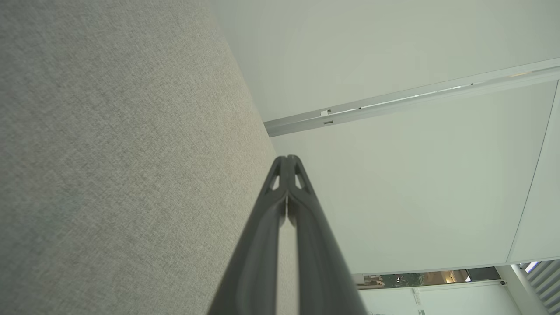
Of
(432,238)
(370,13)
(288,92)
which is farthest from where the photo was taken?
(432,238)

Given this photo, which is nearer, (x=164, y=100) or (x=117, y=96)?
(x=117, y=96)

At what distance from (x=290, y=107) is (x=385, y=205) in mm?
566

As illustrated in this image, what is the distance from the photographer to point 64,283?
107mm

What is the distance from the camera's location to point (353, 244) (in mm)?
1034

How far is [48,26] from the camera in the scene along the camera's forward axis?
113 mm

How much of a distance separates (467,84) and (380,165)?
14.04 inches

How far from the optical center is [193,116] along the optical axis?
0.724 ft

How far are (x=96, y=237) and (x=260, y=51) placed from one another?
644 mm

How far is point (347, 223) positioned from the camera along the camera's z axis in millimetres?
973

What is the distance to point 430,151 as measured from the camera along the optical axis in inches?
28.53

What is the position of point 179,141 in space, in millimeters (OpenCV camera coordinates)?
(-92, -9, 197)

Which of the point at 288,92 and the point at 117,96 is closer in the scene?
the point at 117,96

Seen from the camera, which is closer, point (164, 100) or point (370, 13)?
point (164, 100)

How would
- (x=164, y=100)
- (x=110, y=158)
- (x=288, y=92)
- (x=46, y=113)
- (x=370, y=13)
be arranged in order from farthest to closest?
(x=288, y=92) > (x=370, y=13) > (x=164, y=100) > (x=110, y=158) > (x=46, y=113)

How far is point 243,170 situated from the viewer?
30.5 centimetres

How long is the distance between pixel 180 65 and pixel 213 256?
7.76 inches

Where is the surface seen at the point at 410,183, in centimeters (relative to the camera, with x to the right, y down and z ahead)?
(49.9, 12.5, 80.3)

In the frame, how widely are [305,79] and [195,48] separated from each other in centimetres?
49.0

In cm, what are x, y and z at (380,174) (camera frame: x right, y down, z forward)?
(38.9, 8.9, 81.2)

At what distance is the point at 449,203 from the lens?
0.81 m

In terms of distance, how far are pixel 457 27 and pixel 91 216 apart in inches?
30.83

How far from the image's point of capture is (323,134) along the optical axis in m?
0.78
